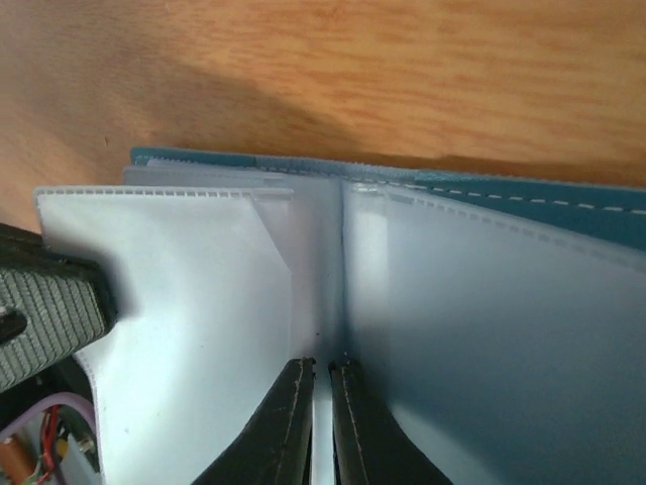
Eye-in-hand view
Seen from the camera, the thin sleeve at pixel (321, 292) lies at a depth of 0.087 m.
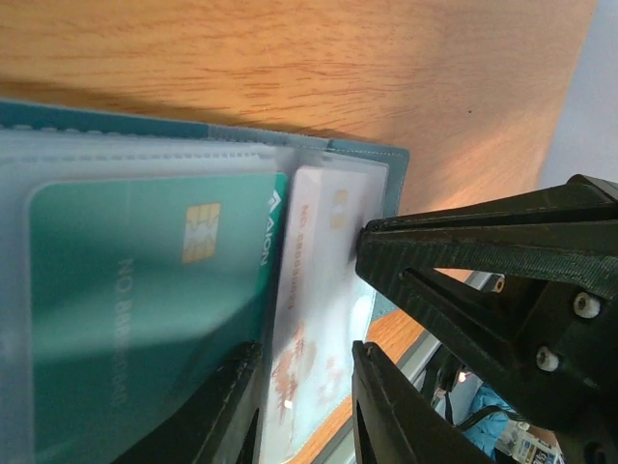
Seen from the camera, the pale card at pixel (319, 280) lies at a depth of 0.107 m.
